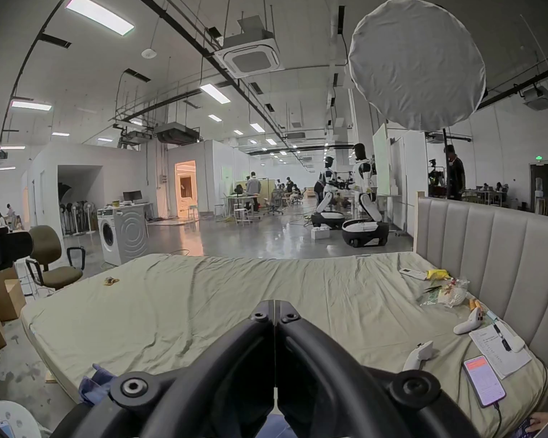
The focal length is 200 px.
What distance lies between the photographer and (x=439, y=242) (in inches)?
31.11

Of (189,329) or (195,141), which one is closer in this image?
(189,329)

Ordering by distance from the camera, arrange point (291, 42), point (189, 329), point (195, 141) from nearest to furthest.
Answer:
point (189, 329)
point (291, 42)
point (195, 141)

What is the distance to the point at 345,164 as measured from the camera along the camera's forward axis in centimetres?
705.2

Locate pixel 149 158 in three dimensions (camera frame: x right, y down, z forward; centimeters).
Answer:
(-505.7, -241.9, 704.4)

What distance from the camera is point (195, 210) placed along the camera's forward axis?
7465 millimetres

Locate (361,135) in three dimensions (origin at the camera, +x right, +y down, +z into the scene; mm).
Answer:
(2633, -2521, 5451)

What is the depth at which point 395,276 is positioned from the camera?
829 millimetres

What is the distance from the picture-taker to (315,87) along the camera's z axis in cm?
671.8

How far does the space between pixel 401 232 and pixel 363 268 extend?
2.88m

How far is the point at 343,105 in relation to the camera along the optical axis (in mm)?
6542

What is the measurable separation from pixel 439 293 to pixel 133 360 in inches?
40.95

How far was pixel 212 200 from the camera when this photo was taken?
7.33 metres

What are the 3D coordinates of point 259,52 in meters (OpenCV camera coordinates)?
(-0.238, -2.784, 2.672)

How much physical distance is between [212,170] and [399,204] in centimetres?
616.2

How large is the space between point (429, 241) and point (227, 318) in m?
1.06

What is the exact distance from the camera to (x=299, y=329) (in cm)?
8.1

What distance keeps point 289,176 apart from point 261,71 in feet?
14.41

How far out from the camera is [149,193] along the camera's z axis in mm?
7172

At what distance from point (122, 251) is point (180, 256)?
170.4 centimetres

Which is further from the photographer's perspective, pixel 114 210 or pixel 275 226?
pixel 275 226

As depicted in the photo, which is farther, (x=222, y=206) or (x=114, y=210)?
(x=222, y=206)

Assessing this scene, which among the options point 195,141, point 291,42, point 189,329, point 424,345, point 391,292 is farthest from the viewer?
point 195,141
